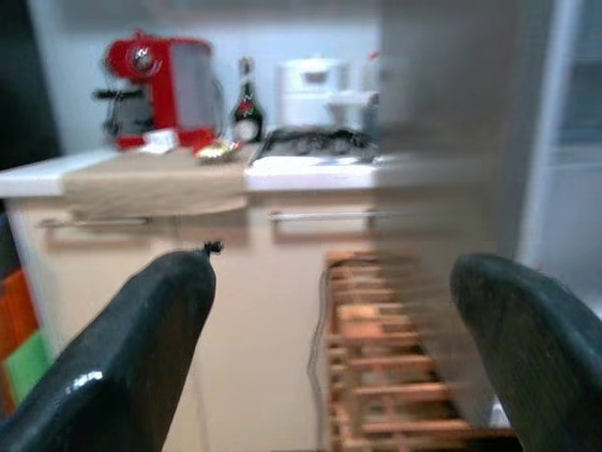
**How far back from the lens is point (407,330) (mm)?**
The depth is 515 millimetres.

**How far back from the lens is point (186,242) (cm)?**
Approximately 75.6 centimetres.

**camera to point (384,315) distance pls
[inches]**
22.0 inches from the camera.

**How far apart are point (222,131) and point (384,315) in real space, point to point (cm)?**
About 87.0 centimetres.

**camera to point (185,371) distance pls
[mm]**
Around 85 millimetres.

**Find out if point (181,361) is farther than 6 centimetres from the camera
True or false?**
true

